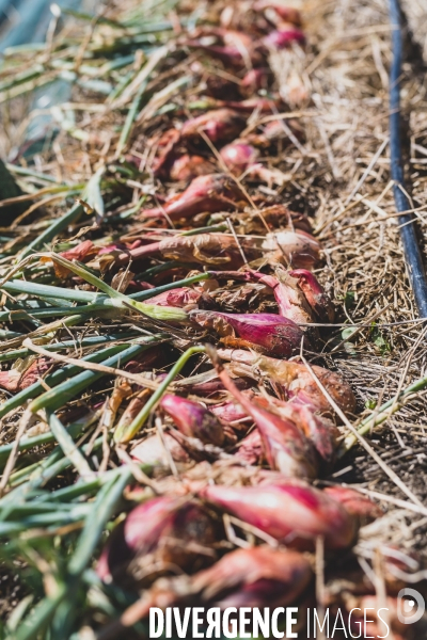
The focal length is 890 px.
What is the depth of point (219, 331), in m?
0.664
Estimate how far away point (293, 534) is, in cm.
49.7
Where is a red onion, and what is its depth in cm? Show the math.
Position in the image: (287, 513)
Edge pixels: (201, 491), (354, 530)
Size in pixels = sqrt((354 - 201)^2 + (530 - 491)^2) = 158 px
True size: about 9.0 cm
Depth = focal length * true size / size in pixels = 890 * 9.0 / 158 = 50.7 cm
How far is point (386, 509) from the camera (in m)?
0.560
